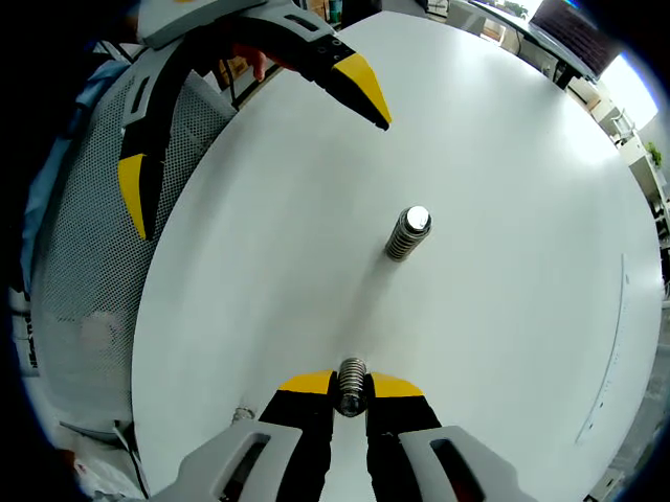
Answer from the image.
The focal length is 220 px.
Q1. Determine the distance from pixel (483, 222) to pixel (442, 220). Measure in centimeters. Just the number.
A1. 3.7

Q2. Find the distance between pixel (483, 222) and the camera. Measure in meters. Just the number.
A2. 0.149

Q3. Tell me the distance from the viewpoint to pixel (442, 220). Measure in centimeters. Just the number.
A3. 15.1

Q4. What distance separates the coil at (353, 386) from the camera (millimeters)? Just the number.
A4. 93

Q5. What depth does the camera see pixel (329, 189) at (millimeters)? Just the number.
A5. 159

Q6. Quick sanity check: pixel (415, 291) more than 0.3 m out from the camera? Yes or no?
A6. no

